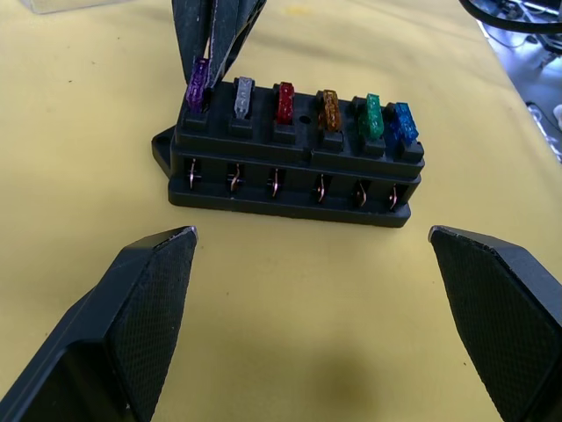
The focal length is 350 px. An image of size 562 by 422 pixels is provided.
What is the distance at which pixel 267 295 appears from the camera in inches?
4.69

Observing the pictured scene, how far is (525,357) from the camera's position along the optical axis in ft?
0.21

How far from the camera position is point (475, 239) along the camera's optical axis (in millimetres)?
82

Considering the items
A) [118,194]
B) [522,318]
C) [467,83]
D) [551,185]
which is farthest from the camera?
[467,83]

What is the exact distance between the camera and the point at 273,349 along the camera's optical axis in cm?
10.7

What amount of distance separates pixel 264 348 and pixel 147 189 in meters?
0.08

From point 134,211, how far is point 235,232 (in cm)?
3.9

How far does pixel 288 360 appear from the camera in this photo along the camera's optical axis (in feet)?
0.35

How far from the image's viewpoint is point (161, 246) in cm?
7.8

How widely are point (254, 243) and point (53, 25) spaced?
163 millimetres

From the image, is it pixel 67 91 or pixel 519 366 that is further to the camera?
pixel 67 91

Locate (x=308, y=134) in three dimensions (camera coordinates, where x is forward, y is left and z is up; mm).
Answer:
(136, -11, 29)

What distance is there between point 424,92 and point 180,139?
16.7cm

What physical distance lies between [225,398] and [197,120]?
8.7cm

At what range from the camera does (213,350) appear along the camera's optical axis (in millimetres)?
102

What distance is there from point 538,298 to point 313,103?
11.1cm

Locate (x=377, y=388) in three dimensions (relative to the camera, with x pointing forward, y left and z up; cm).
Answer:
(10.5, -3.0, -5.5)

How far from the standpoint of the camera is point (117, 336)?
0.06 metres

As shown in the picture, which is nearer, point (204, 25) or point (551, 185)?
point (204, 25)

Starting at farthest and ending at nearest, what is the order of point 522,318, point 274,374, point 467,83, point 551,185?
1. point 467,83
2. point 551,185
3. point 274,374
4. point 522,318

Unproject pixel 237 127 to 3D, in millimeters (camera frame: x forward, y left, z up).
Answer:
(122, 15, 29)

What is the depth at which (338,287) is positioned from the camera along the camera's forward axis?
12.7 centimetres

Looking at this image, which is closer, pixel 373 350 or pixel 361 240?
pixel 373 350
